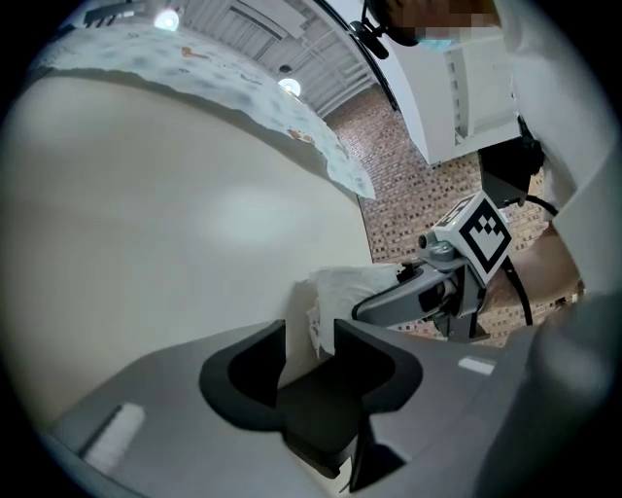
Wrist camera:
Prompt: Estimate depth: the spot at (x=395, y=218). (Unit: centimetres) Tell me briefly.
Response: From the lens, the spot at (x=395, y=218) is about 179 cm away.

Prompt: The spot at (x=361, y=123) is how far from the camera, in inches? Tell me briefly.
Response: The spot at (x=361, y=123) sits 95 in from the camera.

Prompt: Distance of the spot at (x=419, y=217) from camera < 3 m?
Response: Yes

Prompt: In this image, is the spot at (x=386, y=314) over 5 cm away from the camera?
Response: Yes

